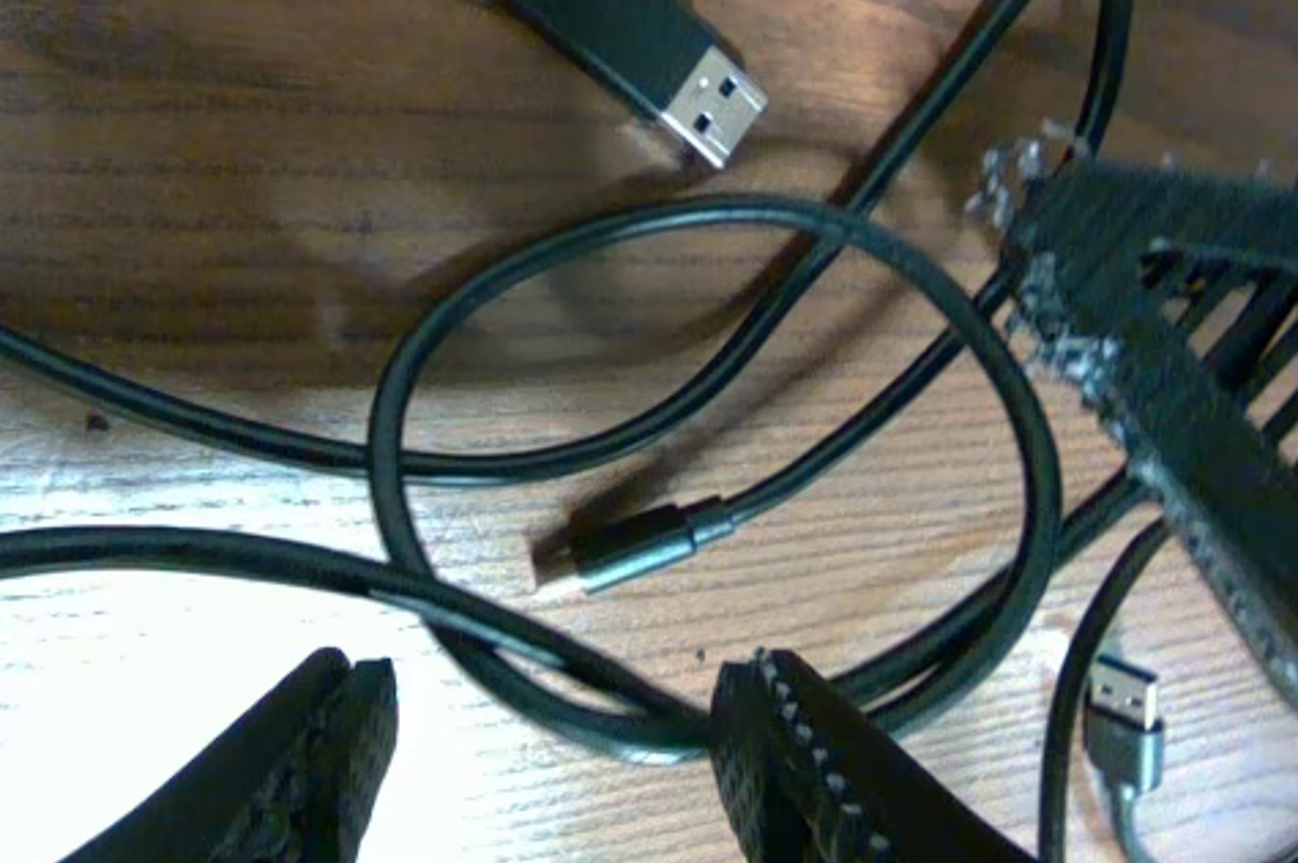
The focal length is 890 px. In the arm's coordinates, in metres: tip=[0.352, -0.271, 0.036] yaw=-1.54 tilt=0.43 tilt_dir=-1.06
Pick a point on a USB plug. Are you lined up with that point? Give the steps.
USB plug: pixel (599, 1)
Where the gripper would land: (440, 542)
Offset right in the image ≈ 0.019 m
Offset up in the image ≈ 0.076 m
Image right, in the arm's axes = (cos(yaw), sin(yaw)) = (cos(-1.54), sin(-1.54)) = (0.031, -1.000)
Image up, in the arm's axes = (-sin(yaw), cos(yaw)) = (1.000, 0.031)
Move = offset right × image right + offset up × image up = 0.019 × (0.031, -1.000) + 0.076 × (1.000, 0.031) = (0.077, -0.017) m
Goal = tip + move = (0.352, -0.271) + (0.077, -0.017) = (0.429, -0.288) m
Distance to move = √(0.077² + (-0.017)²) = 0.079 m
Lined up (within 0.02 m)? 0.079 ≥ 0.02, so no
